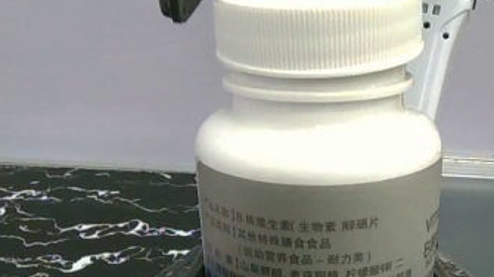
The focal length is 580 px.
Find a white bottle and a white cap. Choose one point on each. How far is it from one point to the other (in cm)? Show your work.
White bottle: at (320, 171), depth: about 9.6 cm
White cap: at (288, 24), depth: about 9.2 cm
Offset in the image plane: about 2.4 cm
Depth offset = 9.6 - 9.2 = 0.4 cm
Straight-line distance = sqrt(offset in the image plane^2 + depth offset^2) = sqrt(2.4^2 + 0.4^2) = 2.4 cm
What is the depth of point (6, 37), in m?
0.743
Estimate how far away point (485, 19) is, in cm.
72.2
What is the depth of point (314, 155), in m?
0.097
